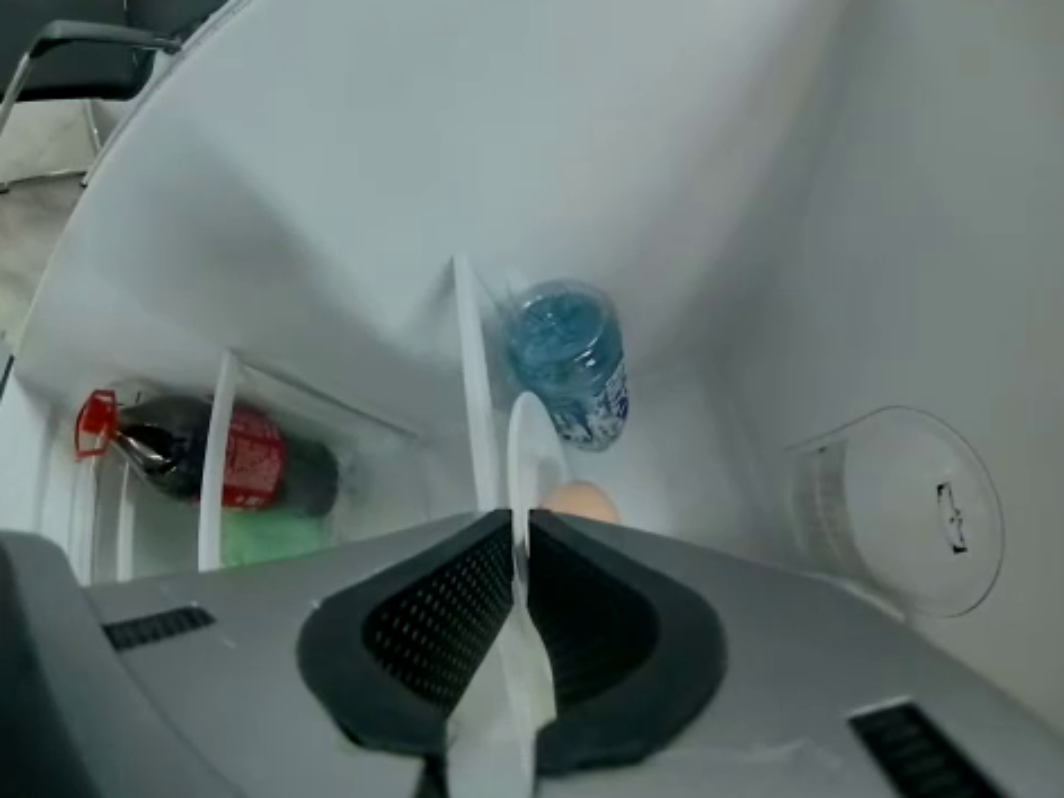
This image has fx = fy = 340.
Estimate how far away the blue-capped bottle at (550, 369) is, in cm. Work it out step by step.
True size ≈ 6.7 cm
Edge pixels: (511, 376), (623, 357)
Apparent size = √((623 - 511)² + (376 - 357)²) = 114 px
Distance from the camera = focal length · true size / apparent size = 340 · 6.7 / 114 = 20.0 cm
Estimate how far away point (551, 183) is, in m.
0.156
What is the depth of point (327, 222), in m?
0.148
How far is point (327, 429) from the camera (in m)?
0.376
